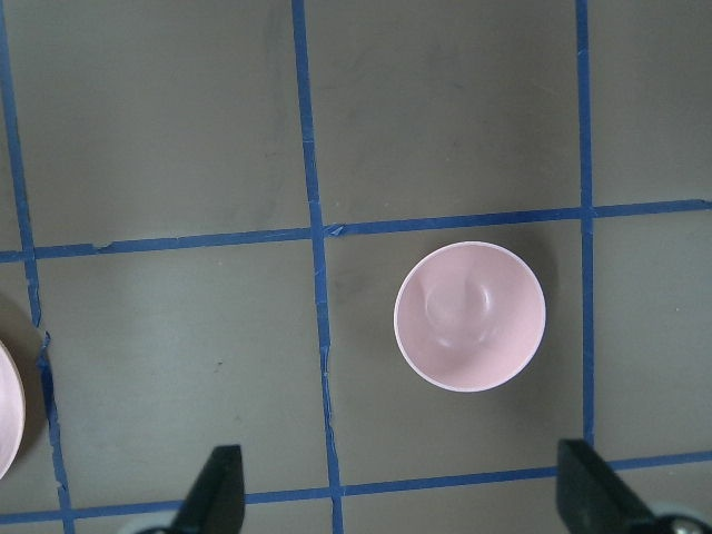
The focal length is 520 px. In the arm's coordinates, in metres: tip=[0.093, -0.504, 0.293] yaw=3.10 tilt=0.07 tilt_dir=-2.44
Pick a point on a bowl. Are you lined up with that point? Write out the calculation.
Bowl: at (471, 306)
Spot straight below the gripper: (358, 316)
Gap right in the image ≈ 0.097 m
Gap up in the image ≈ 0.006 m
Image right, in the arm's axes = (cos(yaw), sin(yaw)) = (cos(3.10), sin(3.10)) = (-0.999, 0.042)
Image up, in the arm's axes = (-sin(yaw), cos(yaw)) = (-0.042, -0.999)
Move = gap right * image right + gap up * image up = 0.097 * (-0.999, 0.042) + 0.006 * (-0.042, -0.999) = (-0.097, -0.002) m
New position = tip + move = (0.093, -0.504) + (-0.097, -0.002) = (-0.004, -0.506) m
Length of the move = sqrt((-0.097)^2 + (-0.002)^2) = 0.097 m
Lined up (within 0.02 m)? 0.097 >= 0.02, so no
